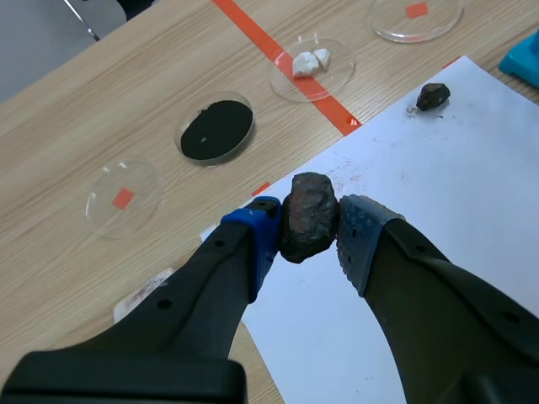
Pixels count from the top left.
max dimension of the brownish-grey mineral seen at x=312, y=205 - 3 centimetres
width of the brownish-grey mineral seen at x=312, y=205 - 2 centimetres
